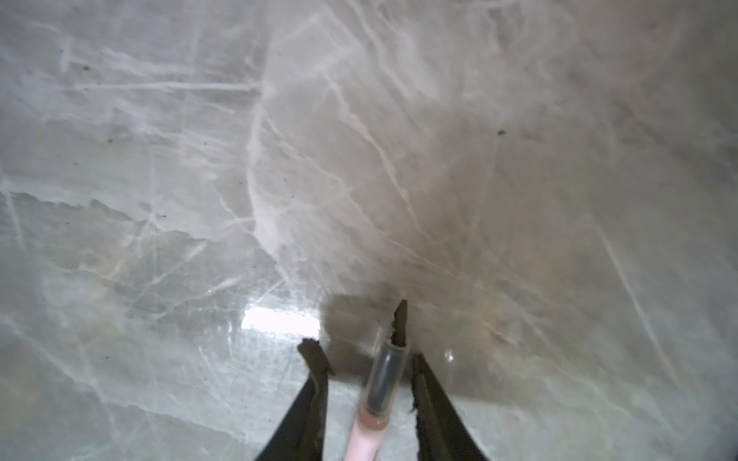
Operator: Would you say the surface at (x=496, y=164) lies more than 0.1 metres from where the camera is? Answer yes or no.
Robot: No
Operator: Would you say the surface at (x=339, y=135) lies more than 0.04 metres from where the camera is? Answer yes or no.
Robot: Yes
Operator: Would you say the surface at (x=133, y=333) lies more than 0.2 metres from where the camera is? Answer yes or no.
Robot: No
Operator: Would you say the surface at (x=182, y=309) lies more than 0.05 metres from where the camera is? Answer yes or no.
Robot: Yes
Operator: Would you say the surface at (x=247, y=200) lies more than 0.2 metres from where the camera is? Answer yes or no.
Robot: No
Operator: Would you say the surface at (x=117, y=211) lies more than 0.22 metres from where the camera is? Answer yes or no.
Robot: No
